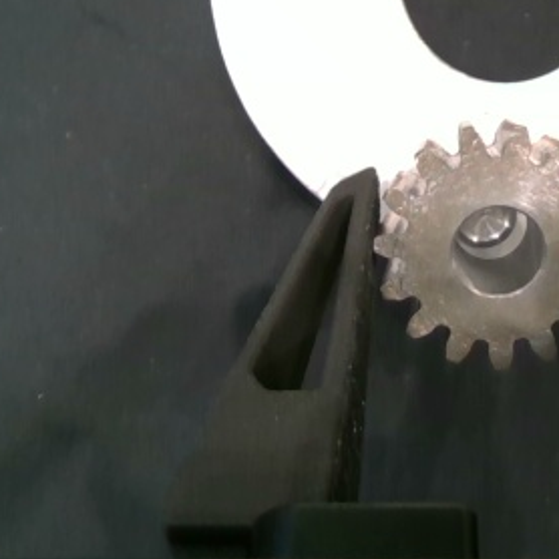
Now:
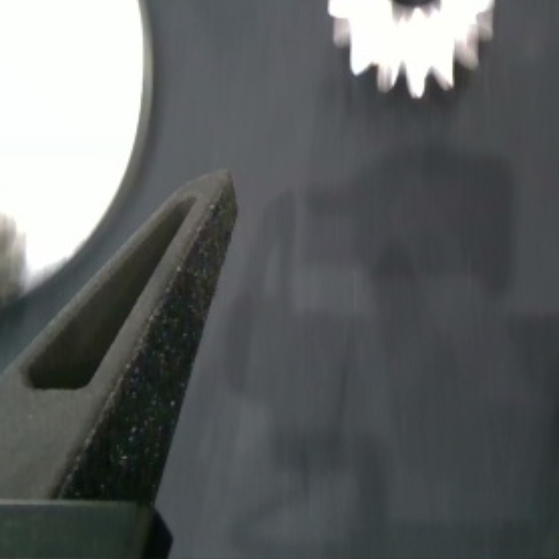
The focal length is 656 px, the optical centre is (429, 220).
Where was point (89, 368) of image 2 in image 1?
on the gripper
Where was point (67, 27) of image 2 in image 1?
out of view
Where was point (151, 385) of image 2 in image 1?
on the gripper
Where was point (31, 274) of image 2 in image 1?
hidden
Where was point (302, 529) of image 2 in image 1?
out of view
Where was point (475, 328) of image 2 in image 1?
out of view
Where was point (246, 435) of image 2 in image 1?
out of view
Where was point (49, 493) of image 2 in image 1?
on the gripper
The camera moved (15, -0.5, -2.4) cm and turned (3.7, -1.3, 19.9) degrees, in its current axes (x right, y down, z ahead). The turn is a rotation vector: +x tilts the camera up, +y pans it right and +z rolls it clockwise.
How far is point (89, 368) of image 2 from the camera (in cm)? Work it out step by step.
In image 1: it moves with the camera, so can't triangulate
Depth ≈ 8.4 cm
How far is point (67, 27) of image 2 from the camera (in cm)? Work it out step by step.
In image 1: out of view, so can't triangulate
Depth ≈ 18.0 cm
